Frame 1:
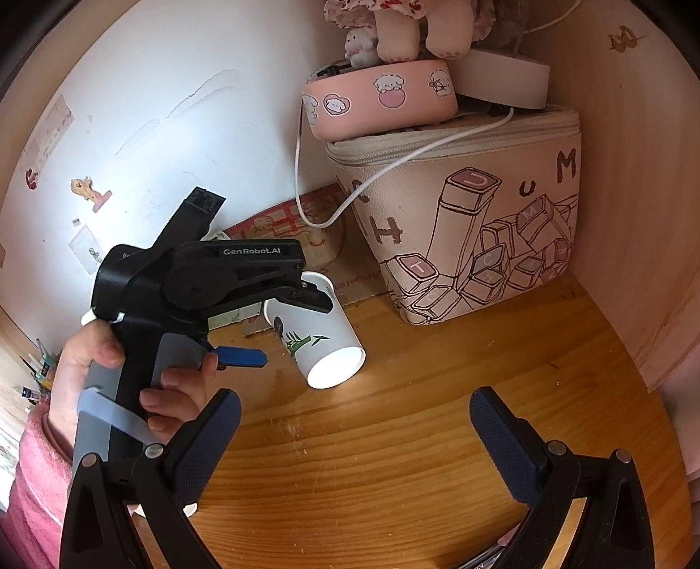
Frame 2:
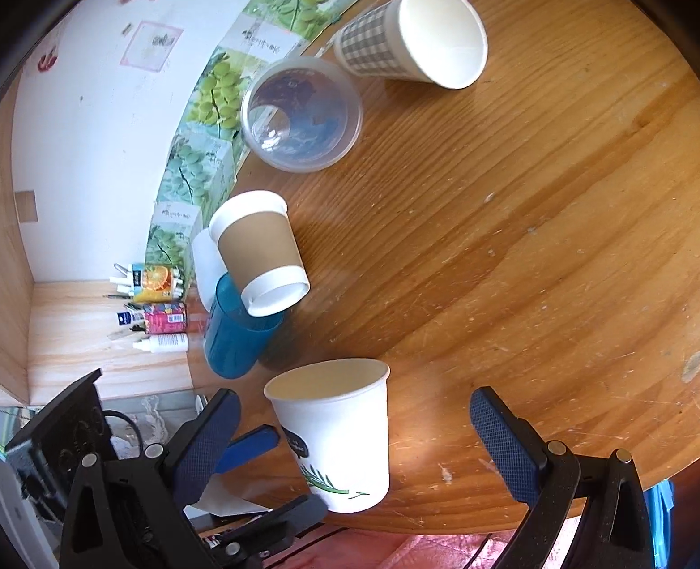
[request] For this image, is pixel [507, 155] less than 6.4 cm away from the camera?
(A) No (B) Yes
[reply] (A)
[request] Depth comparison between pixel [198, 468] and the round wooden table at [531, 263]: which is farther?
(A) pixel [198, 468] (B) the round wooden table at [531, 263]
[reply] (B)
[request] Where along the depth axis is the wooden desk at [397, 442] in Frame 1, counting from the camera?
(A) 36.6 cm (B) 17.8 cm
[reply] (B)
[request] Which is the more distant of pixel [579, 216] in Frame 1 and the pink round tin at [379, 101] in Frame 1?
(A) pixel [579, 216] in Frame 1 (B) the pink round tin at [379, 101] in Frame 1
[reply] (A)
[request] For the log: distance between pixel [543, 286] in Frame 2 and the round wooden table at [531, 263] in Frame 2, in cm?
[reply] 1.2 cm
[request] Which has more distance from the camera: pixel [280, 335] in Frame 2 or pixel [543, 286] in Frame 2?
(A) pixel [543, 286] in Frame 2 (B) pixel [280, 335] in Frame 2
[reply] (B)
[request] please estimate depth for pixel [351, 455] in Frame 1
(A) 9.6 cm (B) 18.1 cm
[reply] (B)
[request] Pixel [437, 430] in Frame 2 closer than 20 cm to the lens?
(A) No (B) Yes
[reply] (B)
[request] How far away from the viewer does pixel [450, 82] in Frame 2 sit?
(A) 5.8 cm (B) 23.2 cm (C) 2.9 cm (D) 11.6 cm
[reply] (D)
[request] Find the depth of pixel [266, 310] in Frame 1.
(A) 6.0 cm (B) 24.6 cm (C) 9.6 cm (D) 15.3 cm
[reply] (B)
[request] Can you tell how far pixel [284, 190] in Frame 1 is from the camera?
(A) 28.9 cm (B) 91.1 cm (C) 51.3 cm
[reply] (A)
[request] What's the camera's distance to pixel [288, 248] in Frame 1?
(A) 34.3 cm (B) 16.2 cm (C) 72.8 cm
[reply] (B)
